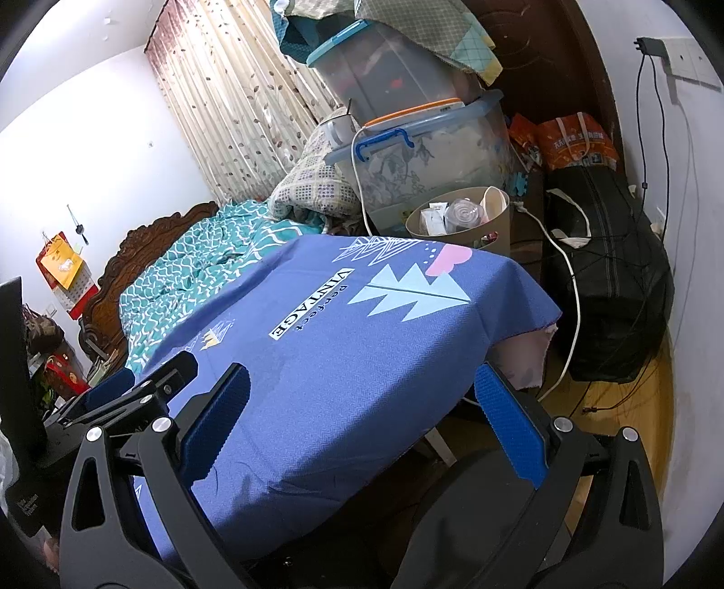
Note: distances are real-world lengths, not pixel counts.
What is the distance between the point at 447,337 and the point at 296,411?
0.166 m

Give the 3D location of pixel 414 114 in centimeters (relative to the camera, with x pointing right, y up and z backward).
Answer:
(11.4, 38.4, -51.2)

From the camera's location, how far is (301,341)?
0.353m

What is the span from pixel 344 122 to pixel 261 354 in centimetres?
61.5

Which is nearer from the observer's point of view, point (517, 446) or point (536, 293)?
point (517, 446)

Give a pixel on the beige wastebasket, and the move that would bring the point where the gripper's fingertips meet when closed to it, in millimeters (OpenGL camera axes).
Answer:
(456,222), offset (160, 153, -315)

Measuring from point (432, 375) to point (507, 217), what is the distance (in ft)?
1.109

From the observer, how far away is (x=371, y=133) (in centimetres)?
58.2

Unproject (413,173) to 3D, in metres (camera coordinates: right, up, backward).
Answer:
(0.125, 0.284, -0.626)

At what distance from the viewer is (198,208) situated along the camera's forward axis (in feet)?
7.079

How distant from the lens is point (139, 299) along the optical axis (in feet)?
5.036

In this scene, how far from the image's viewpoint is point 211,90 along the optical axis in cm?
146.1

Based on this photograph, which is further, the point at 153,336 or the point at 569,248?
the point at 153,336

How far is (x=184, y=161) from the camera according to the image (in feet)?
6.661

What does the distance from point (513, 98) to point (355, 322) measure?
1.267 metres

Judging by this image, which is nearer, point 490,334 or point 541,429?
point 541,429

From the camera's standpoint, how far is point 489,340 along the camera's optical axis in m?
0.288

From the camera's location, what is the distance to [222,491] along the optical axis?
0.650 feet
